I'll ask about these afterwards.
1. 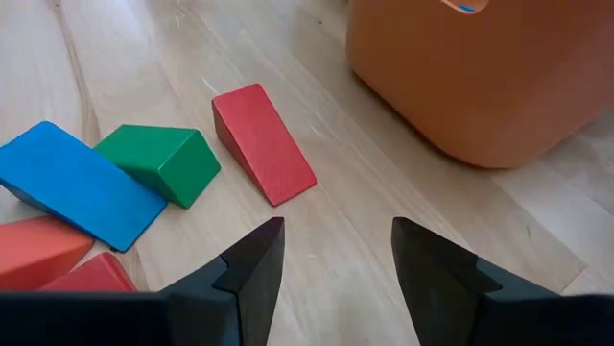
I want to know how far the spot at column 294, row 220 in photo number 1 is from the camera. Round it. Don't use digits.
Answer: Fifteen centimetres
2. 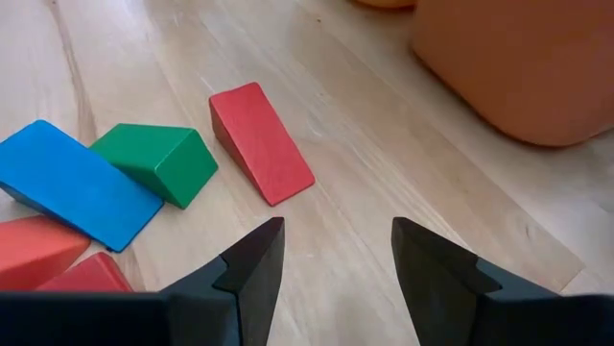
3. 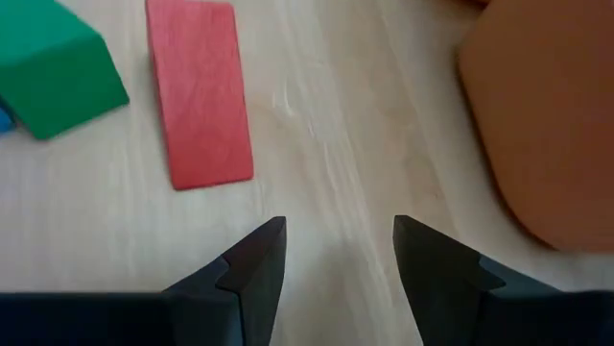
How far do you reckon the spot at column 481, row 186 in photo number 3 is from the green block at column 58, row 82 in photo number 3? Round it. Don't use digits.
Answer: Nineteen centimetres
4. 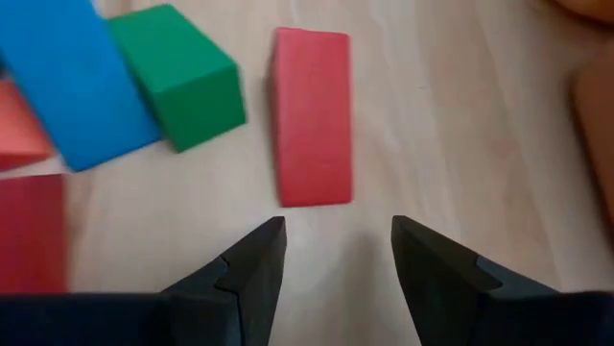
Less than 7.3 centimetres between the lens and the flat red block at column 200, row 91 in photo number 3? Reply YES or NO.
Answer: NO
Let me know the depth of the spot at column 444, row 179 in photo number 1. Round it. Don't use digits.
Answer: Eighteen centimetres
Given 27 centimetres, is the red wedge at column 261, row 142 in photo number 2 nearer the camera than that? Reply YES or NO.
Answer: YES
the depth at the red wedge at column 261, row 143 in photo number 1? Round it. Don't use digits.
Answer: Sixteen centimetres
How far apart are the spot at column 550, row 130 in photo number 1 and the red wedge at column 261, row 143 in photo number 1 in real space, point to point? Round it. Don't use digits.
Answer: Fifteen centimetres
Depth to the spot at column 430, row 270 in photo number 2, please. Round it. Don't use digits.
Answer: Eight centimetres
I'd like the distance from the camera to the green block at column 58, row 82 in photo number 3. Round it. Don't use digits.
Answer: Nine centimetres
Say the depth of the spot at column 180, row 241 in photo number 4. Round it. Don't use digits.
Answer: Ten centimetres
